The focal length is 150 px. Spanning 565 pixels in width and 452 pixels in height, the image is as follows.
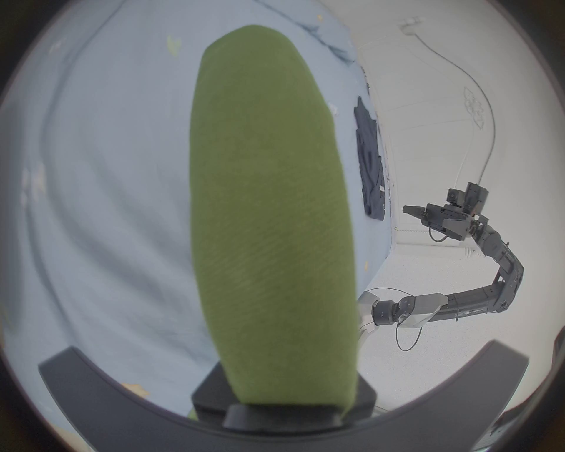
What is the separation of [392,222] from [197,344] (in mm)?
912

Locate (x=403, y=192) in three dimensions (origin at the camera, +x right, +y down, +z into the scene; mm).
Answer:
(637, -181, 665)

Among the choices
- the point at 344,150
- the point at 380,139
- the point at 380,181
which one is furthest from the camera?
the point at 380,139

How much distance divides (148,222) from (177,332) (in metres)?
0.119

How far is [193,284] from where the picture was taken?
0.461 ft

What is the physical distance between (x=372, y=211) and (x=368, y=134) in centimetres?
30.4

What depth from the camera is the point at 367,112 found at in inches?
20.60

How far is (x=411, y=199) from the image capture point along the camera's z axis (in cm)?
63.9

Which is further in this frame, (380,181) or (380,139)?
(380,139)

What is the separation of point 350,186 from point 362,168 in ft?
0.395

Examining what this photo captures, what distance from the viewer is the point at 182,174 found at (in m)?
0.131

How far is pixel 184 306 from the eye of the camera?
0.434 ft

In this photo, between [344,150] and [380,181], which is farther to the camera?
[380,181]

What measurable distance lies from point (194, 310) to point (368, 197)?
50.2 cm

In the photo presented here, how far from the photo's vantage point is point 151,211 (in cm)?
11.3

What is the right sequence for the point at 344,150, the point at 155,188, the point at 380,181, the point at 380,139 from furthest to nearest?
the point at 380,139 → the point at 380,181 → the point at 344,150 → the point at 155,188

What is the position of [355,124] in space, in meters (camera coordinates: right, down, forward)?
(0.241, -0.338, 0.419)

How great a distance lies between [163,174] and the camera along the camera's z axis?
0.118 metres

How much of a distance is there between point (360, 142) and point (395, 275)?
2.219ft

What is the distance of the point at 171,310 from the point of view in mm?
123

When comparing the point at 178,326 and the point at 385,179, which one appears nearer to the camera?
the point at 178,326

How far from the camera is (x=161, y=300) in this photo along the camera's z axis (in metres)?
0.118

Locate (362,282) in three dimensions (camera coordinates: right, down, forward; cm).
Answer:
(26.8, 18.7, 45.6)
